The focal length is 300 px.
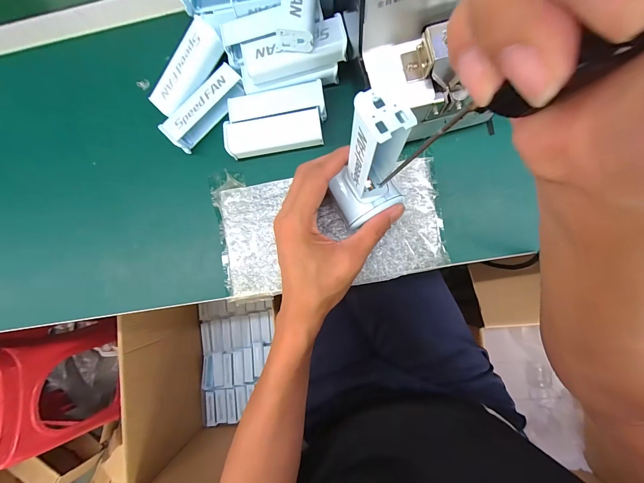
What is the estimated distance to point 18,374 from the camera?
68.3 centimetres

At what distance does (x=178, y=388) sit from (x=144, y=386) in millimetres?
138

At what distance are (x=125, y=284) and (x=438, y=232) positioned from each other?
2.743 feet

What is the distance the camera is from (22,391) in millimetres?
682

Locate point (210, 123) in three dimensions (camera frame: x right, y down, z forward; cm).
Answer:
(-12.8, -13.6, 34.1)

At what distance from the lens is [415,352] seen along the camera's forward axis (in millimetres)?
403

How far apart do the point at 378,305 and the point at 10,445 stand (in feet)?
2.959

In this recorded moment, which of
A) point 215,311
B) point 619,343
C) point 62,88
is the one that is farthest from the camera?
point 215,311

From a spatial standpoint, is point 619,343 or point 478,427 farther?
point 478,427

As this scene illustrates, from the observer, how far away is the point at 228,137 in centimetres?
31.1

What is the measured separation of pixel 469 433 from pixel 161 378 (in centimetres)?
73.0

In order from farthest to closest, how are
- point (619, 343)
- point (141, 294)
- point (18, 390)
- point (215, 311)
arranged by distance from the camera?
point (215, 311) > point (141, 294) > point (18, 390) > point (619, 343)

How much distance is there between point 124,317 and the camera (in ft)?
2.193

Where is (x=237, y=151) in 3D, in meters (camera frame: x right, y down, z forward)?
(-0.090, -0.095, 0.317)

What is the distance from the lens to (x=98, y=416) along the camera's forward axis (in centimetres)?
90.0

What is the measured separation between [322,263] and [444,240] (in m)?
0.139

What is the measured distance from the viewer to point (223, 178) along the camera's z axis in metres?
0.335

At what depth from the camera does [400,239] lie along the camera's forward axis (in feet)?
1.004

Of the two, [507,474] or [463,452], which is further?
[463,452]

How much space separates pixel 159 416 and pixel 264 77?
817 mm

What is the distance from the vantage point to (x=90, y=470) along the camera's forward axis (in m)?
1.033

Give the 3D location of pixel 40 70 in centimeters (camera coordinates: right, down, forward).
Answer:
(-53.8, -32.8, 56.8)

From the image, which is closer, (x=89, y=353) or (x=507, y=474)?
(x=507, y=474)
